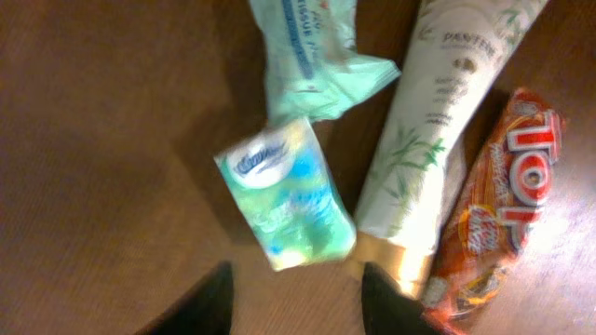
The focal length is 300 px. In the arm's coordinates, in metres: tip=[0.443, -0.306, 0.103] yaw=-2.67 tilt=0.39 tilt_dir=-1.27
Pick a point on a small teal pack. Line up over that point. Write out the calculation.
Small teal pack: pixel (274, 170)
Going straight down, the gripper lands at: (286, 221)
Error right in the picture ≈ -0.006 m
Error up in the picture ≈ 0.029 m
Picture right, in the arm's axes = (cos(yaw), sin(yaw)) = (cos(-2.67), sin(-2.67)) = (-0.891, -0.454)
Picture up, in the arm's axes = (-sin(yaw), cos(yaw)) = (0.454, -0.891)
Move = error right · picture right + error up · picture up = -0.006 · (-0.891, -0.454) + 0.029 · (0.454, -0.891) = (0.019, -0.023) m
New position = tip + move = (0.443, -0.306) + (0.019, -0.023) = (0.462, -0.329) m
Distance to move = √(0.019² + (-0.023)²) = 0.030 m
Lined up already (within 0.02 m)? 0.030 ≥ 0.02, so no
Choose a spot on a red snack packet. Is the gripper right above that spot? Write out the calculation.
Red snack packet: pixel (506, 192)
Going straight down, the gripper lands at: (286, 221)
Error right in the picture ≈ 0.140 m
Error up in the picture ≈ 0.015 m
Picture right, in the arm's axes = (cos(yaw), sin(yaw)) = (cos(-2.67), sin(-2.67)) = (-0.891, -0.454)
Picture up, in the arm's axes = (-sin(yaw), cos(yaw)) = (0.454, -0.891)
Move = error right · picture right + error up · picture up = 0.140 · (-0.891, -0.454) + 0.015 · (0.454, -0.891) = (-0.118, -0.077) m
New position = tip + move = (0.443, -0.306) + (-0.118, -0.077) = (0.325, -0.383) m
Distance to move = √((-0.118)² + (-0.077)²) = 0.141 m
Lined up (within 0.02 m)? 0.141 ≥ 0.02, so no
